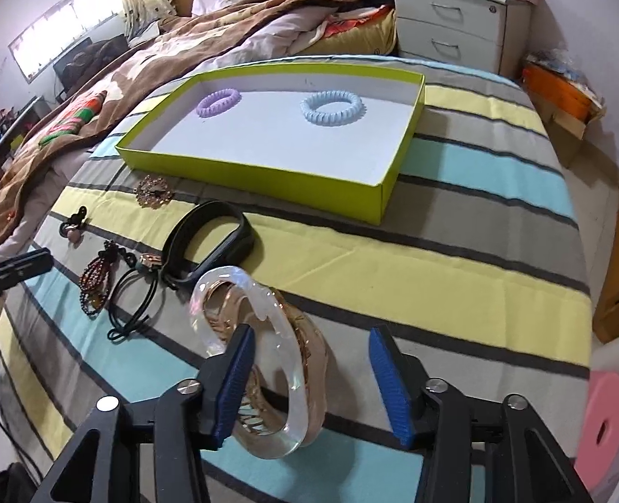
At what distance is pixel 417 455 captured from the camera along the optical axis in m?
0.10

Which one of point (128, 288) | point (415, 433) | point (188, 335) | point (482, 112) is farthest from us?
point (482, 112)

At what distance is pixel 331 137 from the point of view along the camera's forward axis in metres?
0.21

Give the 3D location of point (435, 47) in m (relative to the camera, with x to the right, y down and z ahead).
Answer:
(0.412, -0.675, 0.689)

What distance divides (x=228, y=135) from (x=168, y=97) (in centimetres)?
12.5

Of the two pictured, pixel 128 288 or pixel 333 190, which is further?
pixel 128 288

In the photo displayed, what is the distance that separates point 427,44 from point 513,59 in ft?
1.03

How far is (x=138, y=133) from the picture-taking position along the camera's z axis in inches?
10.08

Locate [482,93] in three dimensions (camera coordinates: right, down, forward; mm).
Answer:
(180, -166, 223)

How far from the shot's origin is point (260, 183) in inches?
7.04

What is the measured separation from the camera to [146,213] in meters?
0.21

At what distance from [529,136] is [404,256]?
18.2cm

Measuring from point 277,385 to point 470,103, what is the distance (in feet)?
0.93

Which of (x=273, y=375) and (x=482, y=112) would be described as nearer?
(x=273, y=375)

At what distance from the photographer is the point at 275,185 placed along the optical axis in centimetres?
17.1

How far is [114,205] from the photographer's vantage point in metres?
0.23

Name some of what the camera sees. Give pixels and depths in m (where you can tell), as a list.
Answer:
- nightstand (459, 20)
- blue coil hair tie (333, 108)
- purple coil hair tie (219, 103)
- black band (210, 238)
- lime-green tray (381, 200): 0.143 m

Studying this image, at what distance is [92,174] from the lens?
0.952ft
